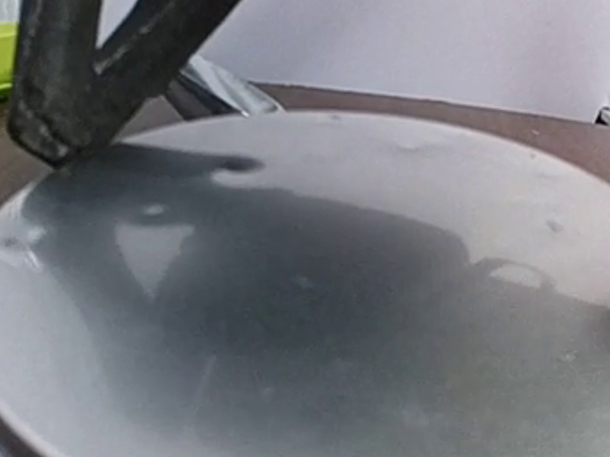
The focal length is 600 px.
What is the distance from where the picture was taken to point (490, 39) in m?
0.568

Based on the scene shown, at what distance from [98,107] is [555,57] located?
583 millimetres

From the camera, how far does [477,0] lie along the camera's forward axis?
1.814ft

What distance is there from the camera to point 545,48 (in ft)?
1.847

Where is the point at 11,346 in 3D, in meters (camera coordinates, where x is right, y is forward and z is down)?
(-0.023, 0.042, 0.009)

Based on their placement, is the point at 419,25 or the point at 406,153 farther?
the point at 419,25

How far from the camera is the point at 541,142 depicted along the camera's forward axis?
453mm

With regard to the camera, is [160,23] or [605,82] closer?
[160,23]

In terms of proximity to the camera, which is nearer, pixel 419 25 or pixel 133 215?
pixel 133 215

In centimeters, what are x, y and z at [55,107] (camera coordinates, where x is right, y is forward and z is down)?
(-3.4, 7.6, -1.6)

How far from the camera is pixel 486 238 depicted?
0.061 meters

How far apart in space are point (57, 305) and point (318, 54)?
58.9 centimetres

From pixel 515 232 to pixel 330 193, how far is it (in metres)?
0.022

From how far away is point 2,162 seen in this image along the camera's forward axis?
0.347 m

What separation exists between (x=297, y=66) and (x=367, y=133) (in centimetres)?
54.7

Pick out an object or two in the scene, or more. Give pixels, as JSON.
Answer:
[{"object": "lid", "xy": [337, 319]}]

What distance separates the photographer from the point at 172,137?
0.285ft

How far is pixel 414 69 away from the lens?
0.594 meters
